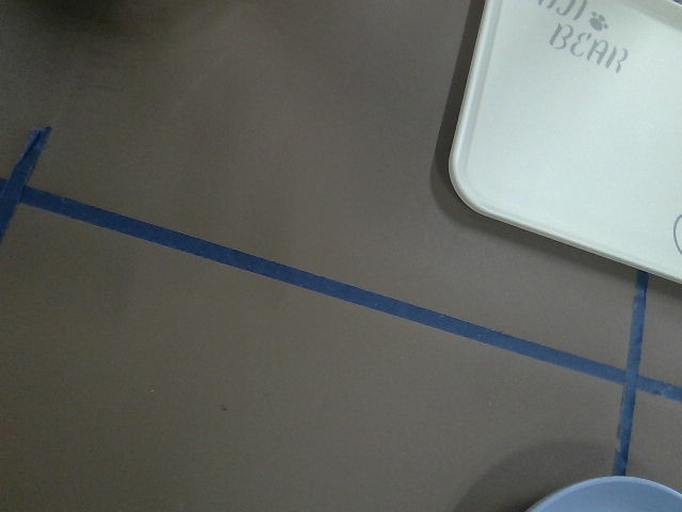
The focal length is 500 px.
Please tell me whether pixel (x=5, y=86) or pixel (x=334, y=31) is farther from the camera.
Pixel (x=334, y=31).
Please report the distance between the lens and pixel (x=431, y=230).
32.0 cm.
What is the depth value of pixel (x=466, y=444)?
30.0 cm.
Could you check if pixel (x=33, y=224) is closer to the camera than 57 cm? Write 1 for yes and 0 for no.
1
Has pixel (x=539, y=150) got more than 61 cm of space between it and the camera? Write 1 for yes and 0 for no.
0
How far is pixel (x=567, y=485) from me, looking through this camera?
30.8 cm.
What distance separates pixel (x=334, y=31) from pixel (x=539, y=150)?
16.3 cm.
